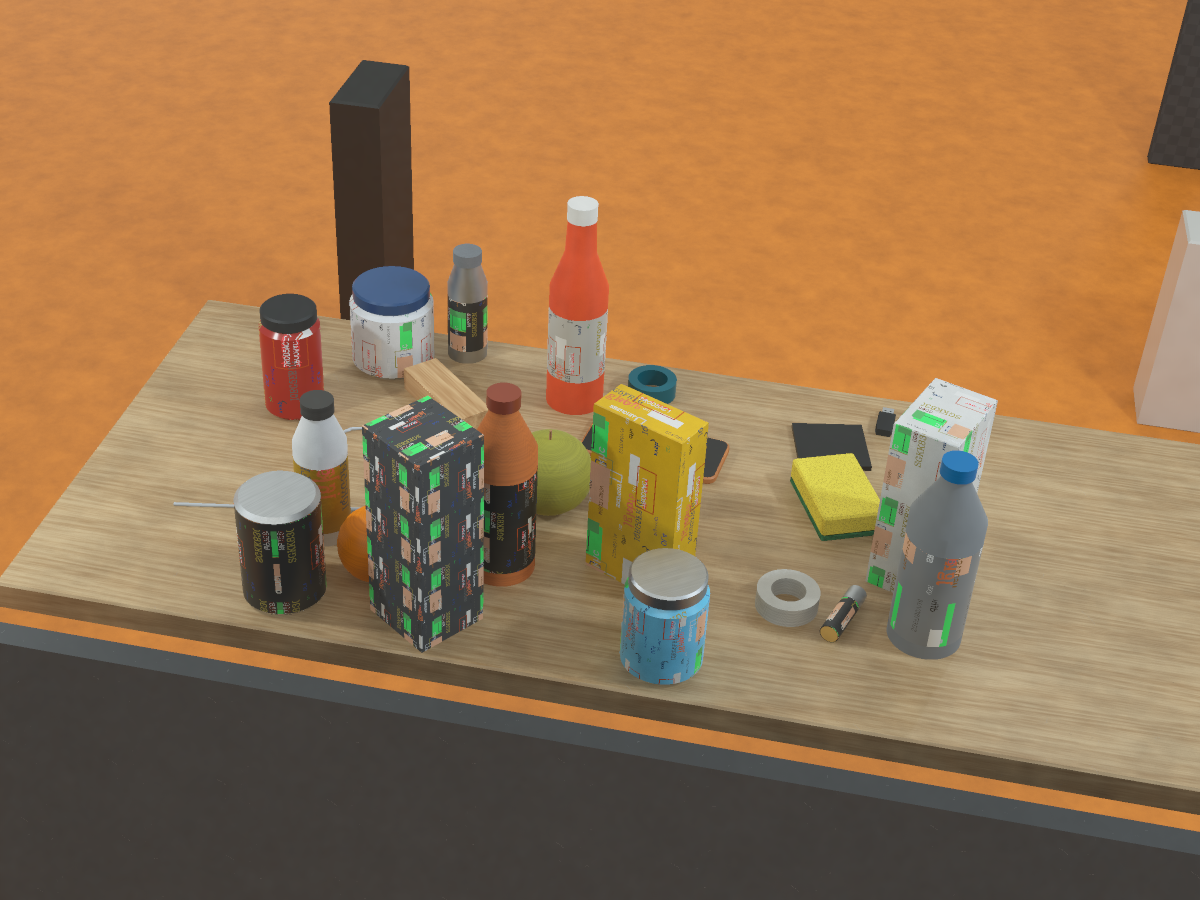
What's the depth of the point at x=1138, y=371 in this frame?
3.36 meters.

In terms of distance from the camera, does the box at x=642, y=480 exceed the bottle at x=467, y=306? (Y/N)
N.

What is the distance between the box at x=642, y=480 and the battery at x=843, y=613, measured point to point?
0.22 meters.

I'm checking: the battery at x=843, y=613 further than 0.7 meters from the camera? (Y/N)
Y.

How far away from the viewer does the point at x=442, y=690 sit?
2.62 meters.

